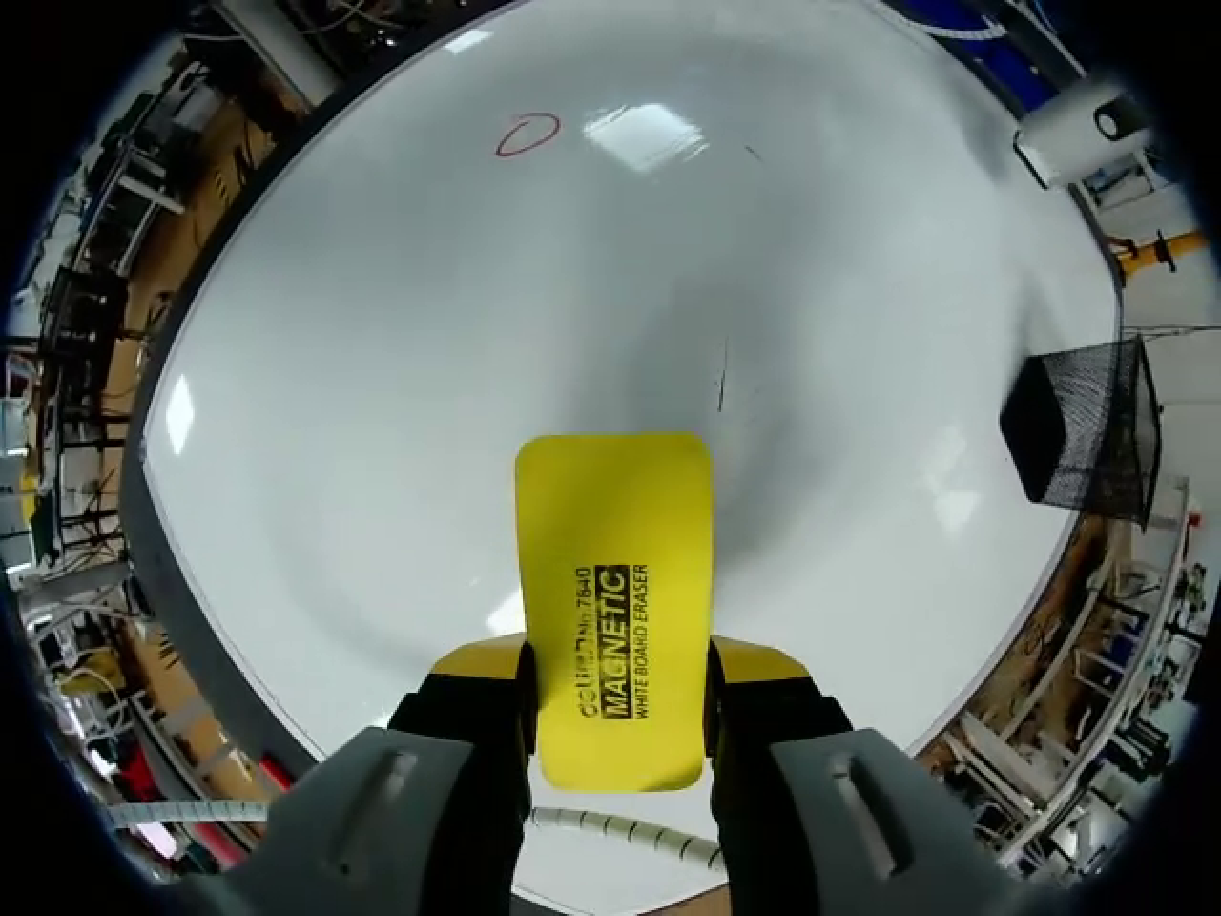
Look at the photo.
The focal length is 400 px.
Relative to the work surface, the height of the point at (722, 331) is 0.0 cm.
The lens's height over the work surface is 15.2 cm.
